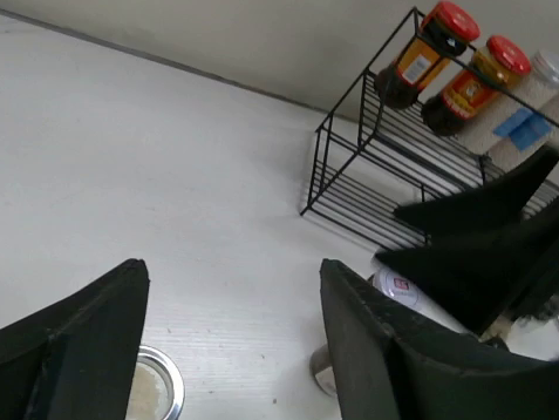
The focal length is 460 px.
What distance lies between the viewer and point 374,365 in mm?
85

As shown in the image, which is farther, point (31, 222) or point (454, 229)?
point (31, 222)

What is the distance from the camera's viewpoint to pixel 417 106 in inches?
28.88

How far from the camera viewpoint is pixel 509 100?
62.3 centimetres

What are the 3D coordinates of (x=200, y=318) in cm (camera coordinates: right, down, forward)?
(-8.4, 11.5, 48.1)

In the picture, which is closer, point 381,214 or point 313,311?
point 313,311

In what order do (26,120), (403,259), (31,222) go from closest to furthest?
(403,259)
(31,222)
(26,120)

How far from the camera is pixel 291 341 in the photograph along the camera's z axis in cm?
52.2

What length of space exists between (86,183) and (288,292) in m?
0.269

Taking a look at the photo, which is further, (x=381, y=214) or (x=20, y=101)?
(x=381, y=214)

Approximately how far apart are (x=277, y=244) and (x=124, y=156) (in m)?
0.220

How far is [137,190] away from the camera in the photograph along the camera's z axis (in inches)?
20.98

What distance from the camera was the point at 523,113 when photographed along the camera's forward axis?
63.1cm

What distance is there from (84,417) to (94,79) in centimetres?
59.2

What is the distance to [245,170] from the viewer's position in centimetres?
64.5

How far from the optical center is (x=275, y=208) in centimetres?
63.1

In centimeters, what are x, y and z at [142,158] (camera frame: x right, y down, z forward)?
(-17.1, -6.4, 56.4)

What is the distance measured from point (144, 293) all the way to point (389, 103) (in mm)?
567

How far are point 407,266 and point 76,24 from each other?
588 millimetres

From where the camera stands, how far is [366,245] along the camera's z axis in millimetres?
679

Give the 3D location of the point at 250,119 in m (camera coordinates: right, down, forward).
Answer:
(-0.046, -0.141, 0.716)

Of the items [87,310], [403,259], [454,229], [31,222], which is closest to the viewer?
[87,310]

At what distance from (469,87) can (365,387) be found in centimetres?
60.7
